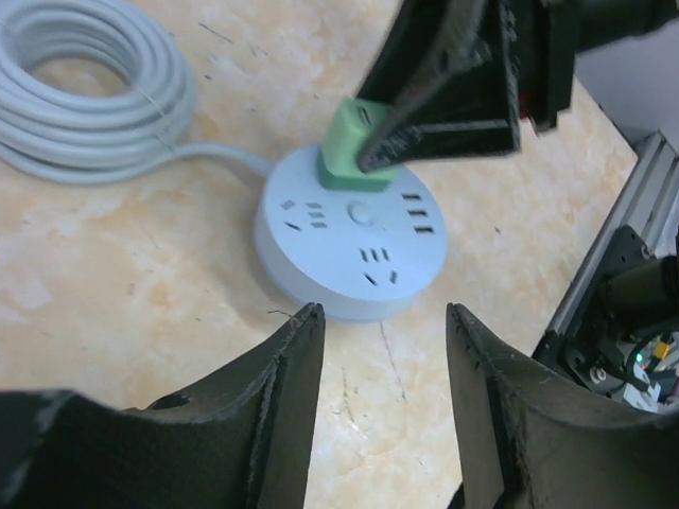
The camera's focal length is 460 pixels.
more distant: point 320,59 or point 111,397 = point 320,59
3D distance between the green two-port plug at pixel 351,148 and the round pale blue socket at pixel 351,239 = 4.7 cm
3D distance between point 360,270 and point 498,413 = 16.0 cm
